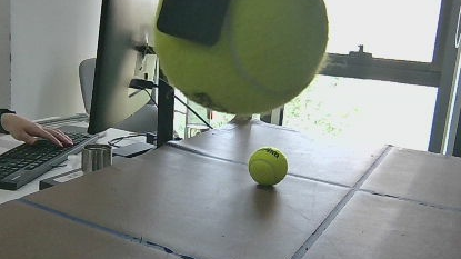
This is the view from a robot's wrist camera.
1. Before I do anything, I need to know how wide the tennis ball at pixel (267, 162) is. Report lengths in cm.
About 6.5 cm
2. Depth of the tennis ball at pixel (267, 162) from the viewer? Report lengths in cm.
About 86.3 cm
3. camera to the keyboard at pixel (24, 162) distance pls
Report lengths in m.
About 1.192 m
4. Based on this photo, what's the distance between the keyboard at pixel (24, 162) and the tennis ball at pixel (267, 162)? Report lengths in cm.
About 60.9 cm
